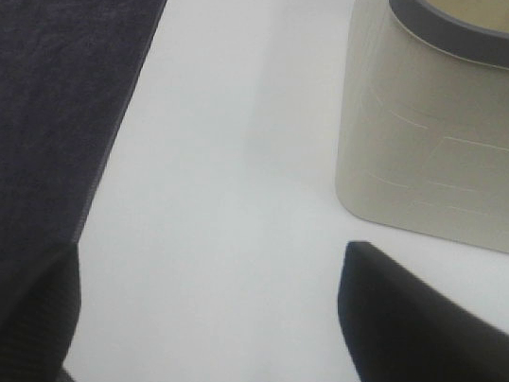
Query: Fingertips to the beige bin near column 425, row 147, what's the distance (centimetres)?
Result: Around 26.2cm.
